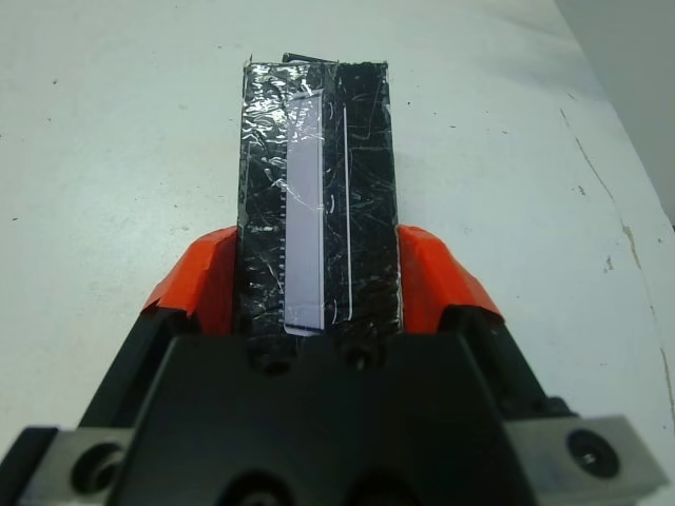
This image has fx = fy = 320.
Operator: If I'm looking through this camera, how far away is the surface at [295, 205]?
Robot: ~11.9 cm
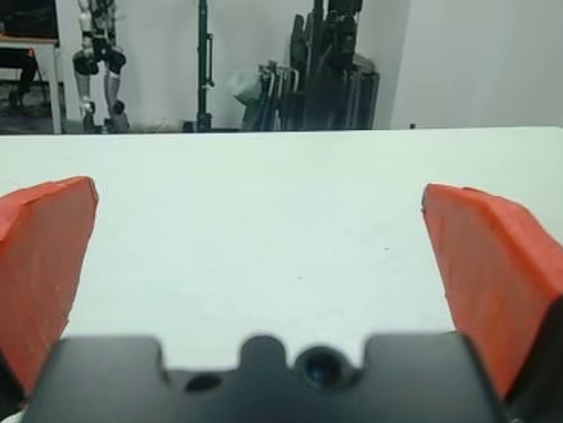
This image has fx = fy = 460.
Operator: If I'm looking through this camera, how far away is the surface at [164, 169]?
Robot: ~49.9 cm
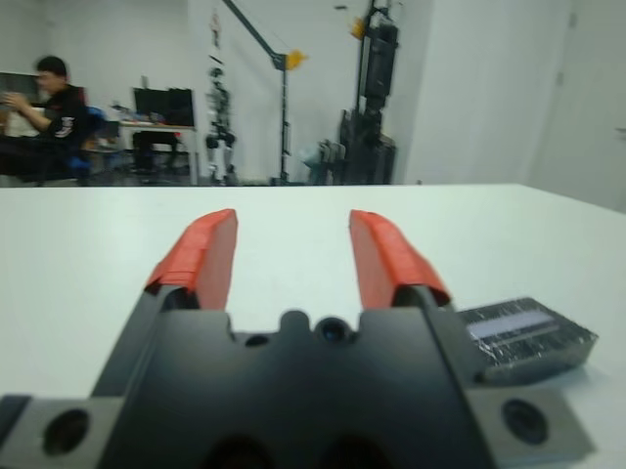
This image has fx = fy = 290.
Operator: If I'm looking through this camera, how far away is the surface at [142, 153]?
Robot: ~283.0 cm
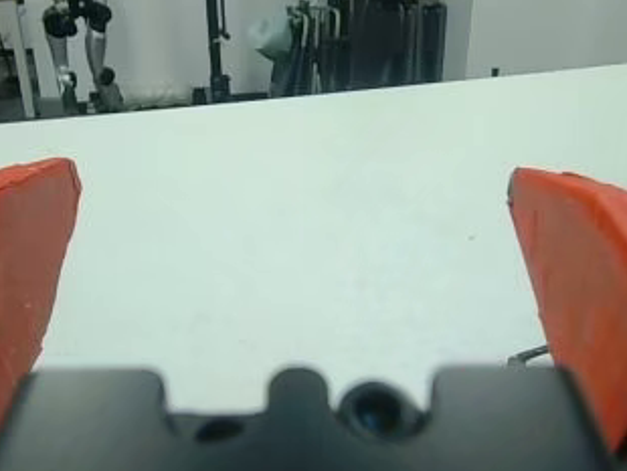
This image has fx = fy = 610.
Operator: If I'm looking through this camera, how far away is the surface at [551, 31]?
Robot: ~287.2 cm
